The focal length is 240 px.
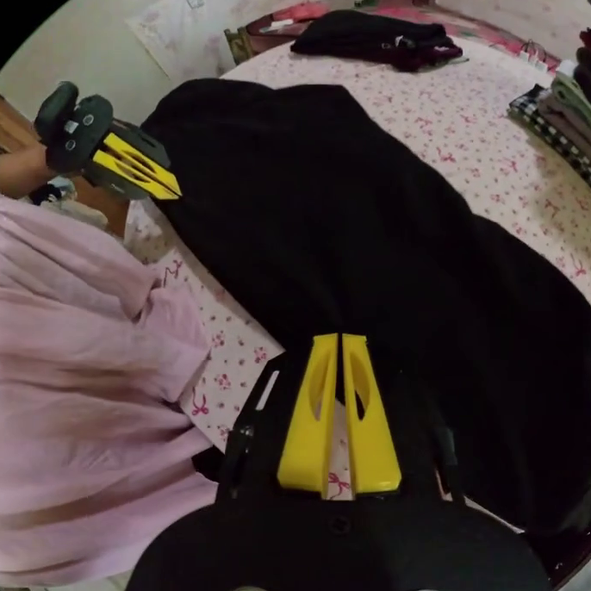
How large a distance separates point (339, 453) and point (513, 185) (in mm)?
363

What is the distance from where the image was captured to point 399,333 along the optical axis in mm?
182

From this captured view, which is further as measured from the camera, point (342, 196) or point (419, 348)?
point (342, 196)

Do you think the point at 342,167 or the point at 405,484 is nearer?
the point at 405,484

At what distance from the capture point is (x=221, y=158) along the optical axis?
30.0cm

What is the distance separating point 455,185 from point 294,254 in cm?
19.8

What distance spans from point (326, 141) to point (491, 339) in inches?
10.69

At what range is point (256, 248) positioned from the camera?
0.785 ft

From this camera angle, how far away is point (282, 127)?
28.7cm

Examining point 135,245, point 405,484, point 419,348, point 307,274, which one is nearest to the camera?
point 405,484

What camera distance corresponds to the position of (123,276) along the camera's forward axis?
0.833ft

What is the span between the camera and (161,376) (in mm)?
229

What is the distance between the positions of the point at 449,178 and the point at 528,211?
0.343 ft

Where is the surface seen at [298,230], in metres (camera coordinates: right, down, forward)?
(0.002, -0.063, 0.234)

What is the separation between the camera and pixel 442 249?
0.190 metres

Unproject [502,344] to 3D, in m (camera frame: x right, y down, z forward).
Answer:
(0.174, 0.035, 0.152)

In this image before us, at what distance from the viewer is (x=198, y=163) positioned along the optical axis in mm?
309

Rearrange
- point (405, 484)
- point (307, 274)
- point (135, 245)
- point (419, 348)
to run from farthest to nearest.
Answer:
1. point (135, 245)
2. point (307, 274)
3. point (419, 348)
4. point (405, 484)

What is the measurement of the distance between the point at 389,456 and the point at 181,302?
0.843ft

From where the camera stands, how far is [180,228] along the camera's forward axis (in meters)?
0.277

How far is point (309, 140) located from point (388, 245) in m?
0.169

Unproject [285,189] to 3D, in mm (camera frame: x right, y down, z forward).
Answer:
(-13, -114, 253)
